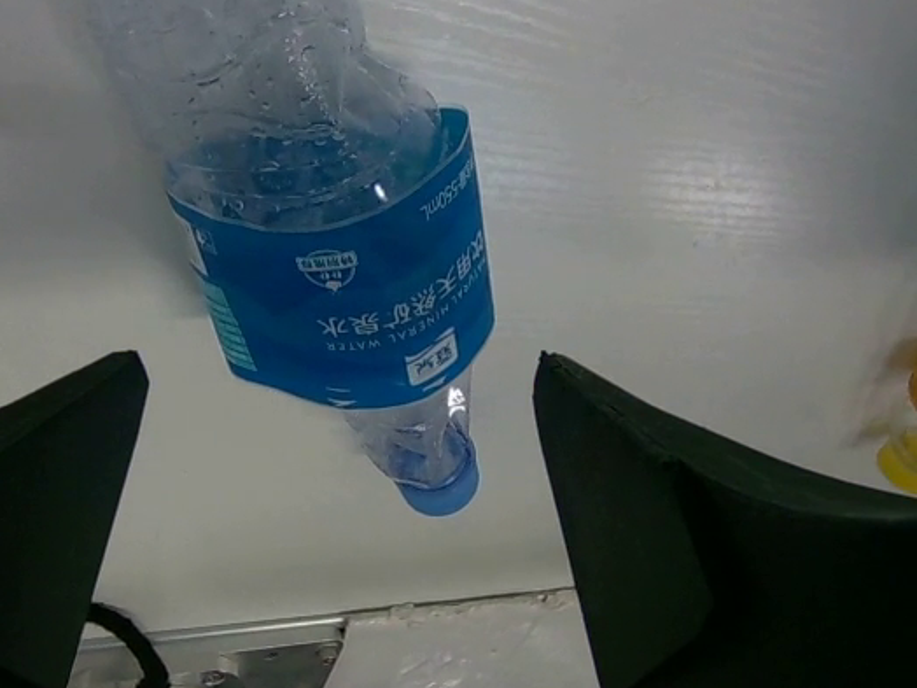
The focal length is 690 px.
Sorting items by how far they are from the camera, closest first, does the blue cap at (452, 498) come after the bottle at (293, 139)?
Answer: Yes.
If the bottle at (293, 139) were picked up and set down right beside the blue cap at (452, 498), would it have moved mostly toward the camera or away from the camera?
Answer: Away from the camera.
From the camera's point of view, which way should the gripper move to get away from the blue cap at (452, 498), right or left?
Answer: Left.
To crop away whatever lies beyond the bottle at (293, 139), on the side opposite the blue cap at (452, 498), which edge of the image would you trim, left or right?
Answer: Left.
